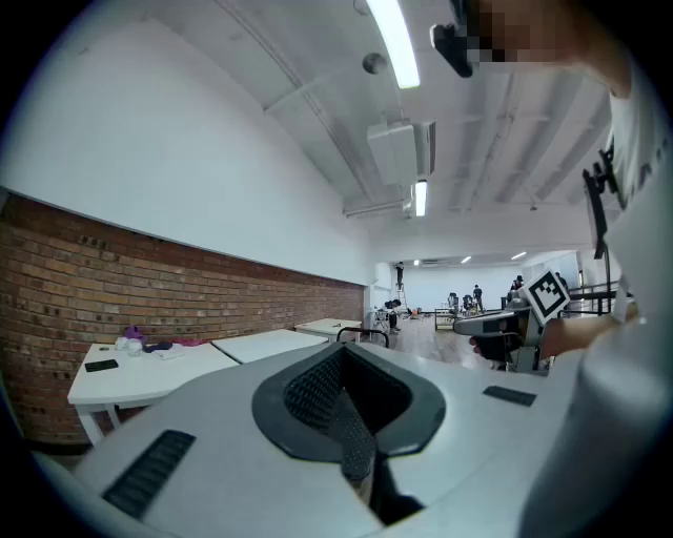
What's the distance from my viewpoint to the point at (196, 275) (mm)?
Approximately 933 millimeters
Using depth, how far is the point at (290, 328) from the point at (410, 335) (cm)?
Approximately 331.6 centimeters
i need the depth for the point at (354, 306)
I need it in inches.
Approximately 143.0 inches
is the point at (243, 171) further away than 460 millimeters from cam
Yes
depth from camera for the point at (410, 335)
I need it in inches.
Approximately 147.2 inches
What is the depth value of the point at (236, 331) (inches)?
Approximately 46.4 inches
